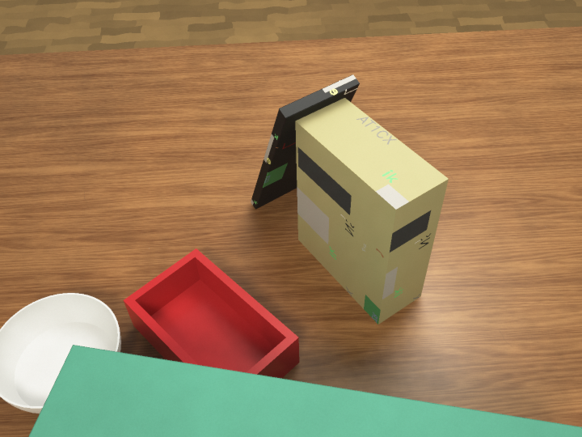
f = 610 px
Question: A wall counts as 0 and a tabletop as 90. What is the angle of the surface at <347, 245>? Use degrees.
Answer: 0°.

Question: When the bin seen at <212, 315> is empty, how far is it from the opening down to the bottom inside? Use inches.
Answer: 1.1 inches.

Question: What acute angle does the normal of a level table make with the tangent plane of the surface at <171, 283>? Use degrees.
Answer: 0°.

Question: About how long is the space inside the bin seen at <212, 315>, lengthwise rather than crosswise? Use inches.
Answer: 3.9 inches.

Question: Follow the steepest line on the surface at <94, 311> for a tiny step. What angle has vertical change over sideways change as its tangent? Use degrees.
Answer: 71°.

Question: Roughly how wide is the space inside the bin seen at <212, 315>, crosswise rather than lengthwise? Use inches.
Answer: 2.1 inches.

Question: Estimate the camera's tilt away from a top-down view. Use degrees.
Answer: 42°.

